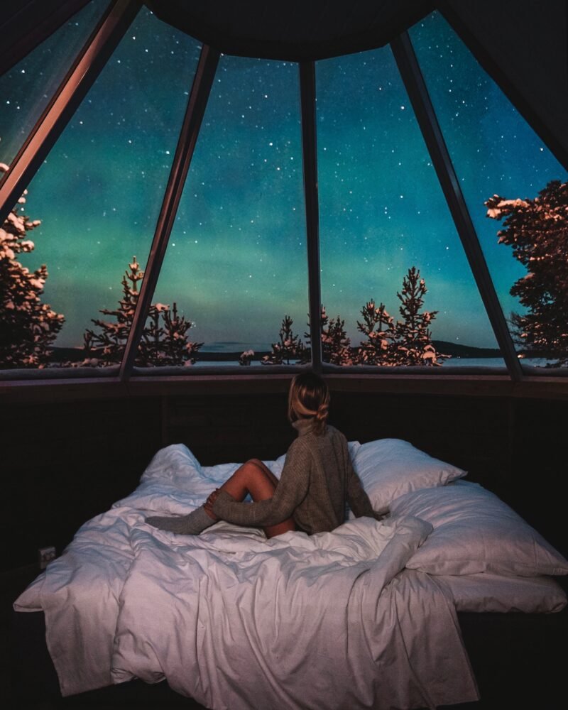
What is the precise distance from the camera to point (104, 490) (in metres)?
4.60

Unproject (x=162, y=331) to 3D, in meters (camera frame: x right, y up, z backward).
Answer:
(-1.14, 0.22, -5.07)

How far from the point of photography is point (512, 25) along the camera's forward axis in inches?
64.2

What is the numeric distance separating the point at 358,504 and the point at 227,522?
74 centimetres

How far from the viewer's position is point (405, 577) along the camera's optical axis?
7.64 ft

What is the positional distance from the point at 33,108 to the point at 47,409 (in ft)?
7.09

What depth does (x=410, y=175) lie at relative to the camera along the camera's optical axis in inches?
174

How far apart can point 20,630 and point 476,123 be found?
4.07 metres

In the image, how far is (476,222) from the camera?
4.22 meters

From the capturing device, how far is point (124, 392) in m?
4.80

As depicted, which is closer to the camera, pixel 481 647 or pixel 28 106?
pixel 481 647

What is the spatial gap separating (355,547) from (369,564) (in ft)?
0.64

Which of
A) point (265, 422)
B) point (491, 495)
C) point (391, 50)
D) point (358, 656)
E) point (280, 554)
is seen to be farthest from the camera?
point (265, 422)

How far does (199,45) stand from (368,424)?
3353 millimetres

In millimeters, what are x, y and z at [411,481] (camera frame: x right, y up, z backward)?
(797, -788, -3375)

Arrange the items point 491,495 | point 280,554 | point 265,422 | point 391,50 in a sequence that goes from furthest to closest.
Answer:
point 265,422 > point 391,50 > point 491,495 > point 280,554

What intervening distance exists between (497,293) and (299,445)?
8.23ft

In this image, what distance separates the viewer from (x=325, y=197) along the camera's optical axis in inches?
181

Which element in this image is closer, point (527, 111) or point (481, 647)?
point (481, 647)

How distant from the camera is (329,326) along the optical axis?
5199 mm

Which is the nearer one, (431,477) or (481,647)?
(481,647)

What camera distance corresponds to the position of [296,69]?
393cm

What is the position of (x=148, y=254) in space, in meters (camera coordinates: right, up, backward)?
(-1.15, 0.85, -4.59)
